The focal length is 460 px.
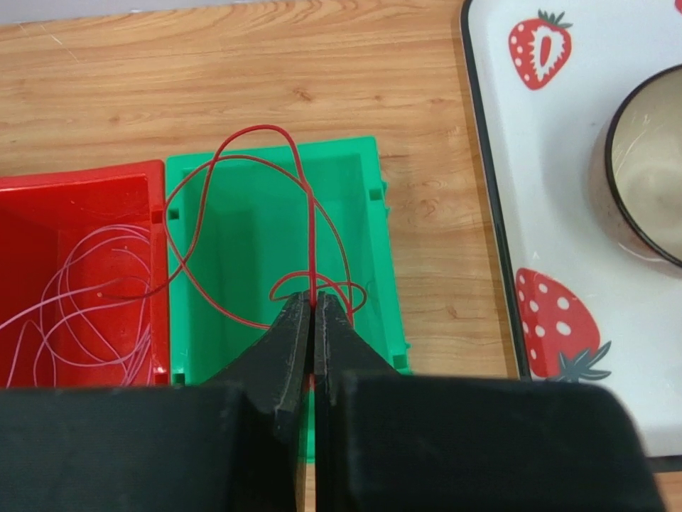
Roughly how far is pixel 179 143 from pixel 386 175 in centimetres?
15.9

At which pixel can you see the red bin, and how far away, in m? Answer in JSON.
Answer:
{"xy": [55, 176], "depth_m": 0.253}

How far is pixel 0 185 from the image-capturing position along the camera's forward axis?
0.25m

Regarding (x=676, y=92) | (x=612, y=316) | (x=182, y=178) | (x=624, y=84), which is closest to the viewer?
(x=182, y=178)

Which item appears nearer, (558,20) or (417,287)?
(417,287)

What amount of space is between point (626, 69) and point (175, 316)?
1.187 ft

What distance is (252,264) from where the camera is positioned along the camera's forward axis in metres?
0.32

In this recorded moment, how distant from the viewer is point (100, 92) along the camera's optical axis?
13.84 inches

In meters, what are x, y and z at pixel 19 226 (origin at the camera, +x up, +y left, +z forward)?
(0.019, 0.207, 0.279)

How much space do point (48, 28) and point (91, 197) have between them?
20.2 cm

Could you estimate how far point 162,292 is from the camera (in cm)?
23.9

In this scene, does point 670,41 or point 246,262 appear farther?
point 670,41

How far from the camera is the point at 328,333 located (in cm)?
10.6

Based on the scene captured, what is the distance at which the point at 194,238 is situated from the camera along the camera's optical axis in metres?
0.25

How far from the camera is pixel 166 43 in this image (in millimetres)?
361

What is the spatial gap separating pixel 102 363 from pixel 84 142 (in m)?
0.17

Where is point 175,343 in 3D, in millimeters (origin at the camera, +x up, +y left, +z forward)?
(-45, 86, 232)

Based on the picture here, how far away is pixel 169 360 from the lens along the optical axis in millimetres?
232
